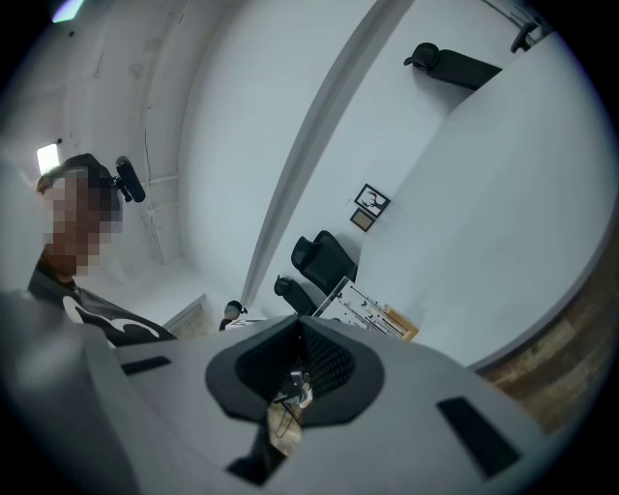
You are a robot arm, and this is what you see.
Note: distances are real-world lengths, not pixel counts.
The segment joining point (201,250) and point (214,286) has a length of 27.7 in.
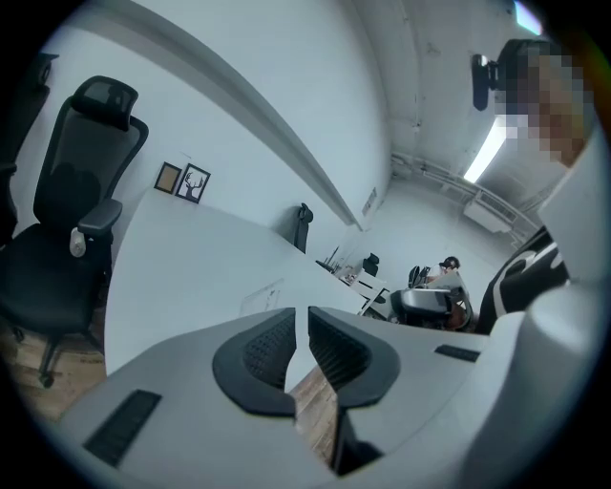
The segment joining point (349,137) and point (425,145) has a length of 67.3 in.
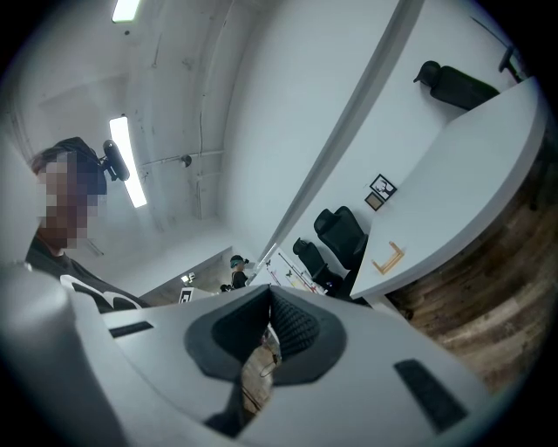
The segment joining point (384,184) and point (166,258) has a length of 134.2 in.
